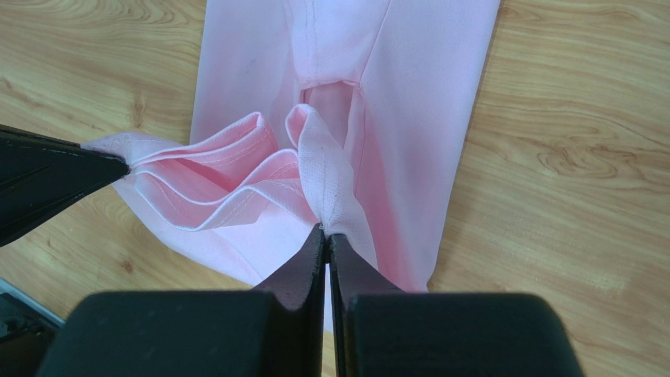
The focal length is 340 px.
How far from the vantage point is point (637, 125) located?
0.684 ft

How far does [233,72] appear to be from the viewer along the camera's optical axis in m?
0.301

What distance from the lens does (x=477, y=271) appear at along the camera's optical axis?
250 mm

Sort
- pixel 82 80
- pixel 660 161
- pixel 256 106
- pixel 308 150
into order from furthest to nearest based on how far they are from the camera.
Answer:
pixel 82 80 > pixel 256 106 > pixel 660 161 > pixel 308 150

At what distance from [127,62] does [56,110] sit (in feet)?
0.407

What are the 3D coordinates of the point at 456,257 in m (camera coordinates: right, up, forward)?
(0.095, -0.053, 0.254)

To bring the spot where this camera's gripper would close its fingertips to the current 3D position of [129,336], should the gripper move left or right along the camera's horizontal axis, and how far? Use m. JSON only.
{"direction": "left", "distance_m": 0.018}

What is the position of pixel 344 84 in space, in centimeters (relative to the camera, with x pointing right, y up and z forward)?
(1.0, 7.9, 25.7)

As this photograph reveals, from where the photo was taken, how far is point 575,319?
0.231m

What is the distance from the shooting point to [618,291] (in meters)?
0.221

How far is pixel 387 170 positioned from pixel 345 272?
0.569 feet

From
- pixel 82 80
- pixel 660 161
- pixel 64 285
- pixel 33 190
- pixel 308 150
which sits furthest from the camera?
pixel 64 285

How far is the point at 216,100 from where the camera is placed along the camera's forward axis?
310 mm

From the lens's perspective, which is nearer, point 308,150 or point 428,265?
point 308,150

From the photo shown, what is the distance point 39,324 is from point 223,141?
1.382 ft

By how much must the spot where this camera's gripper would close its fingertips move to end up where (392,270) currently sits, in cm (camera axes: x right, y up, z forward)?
(4.8, -4.6, 10.9)

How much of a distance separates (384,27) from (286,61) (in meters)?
0.086

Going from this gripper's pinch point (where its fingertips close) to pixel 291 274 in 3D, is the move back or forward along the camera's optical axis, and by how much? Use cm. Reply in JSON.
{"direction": "back", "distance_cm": 6.0}

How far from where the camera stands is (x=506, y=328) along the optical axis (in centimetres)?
3.1

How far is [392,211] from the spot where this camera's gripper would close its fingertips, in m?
0.116

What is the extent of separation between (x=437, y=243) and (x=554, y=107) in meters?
0.122

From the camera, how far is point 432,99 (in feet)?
0.794

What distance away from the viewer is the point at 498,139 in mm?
235

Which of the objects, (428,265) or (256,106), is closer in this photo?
(428,265)

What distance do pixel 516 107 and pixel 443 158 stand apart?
58 millimetres

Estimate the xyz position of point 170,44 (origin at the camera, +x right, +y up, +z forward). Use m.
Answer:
(-0.153, 0.137, 0.321)
